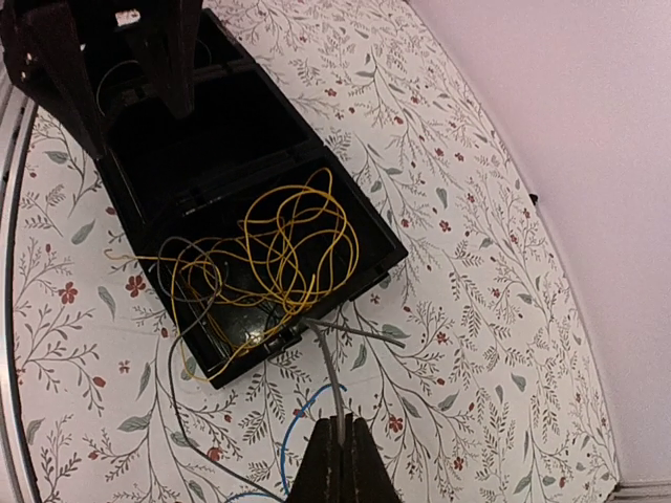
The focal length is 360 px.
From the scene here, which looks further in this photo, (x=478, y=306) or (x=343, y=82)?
(x=343, y=82)

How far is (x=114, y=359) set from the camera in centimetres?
23.9

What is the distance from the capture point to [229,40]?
0.322 meters

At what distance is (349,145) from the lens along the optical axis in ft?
1.402

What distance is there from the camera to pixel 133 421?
0.741 feet

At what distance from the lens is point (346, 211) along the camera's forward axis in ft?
0.989

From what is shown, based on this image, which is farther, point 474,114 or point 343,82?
point 474,114

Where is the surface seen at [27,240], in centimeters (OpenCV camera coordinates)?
(-28.1, -0.8, 24.1)

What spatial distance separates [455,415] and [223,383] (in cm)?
23.8

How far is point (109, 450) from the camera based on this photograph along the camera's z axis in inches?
8.19

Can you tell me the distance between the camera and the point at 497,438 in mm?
336

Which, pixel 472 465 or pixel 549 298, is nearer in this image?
pixel 472 465

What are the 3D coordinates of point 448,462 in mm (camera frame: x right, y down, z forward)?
(112, 216, 305)

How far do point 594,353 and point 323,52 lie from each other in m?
0.660

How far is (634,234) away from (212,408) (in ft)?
1.929

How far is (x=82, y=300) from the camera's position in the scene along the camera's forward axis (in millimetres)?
246

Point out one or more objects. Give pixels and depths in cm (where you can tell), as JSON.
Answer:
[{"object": "thin grey cable", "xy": [331, 371]}, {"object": "black box", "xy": [225, 131], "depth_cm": 36.3}]

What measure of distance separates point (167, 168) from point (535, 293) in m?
0.488
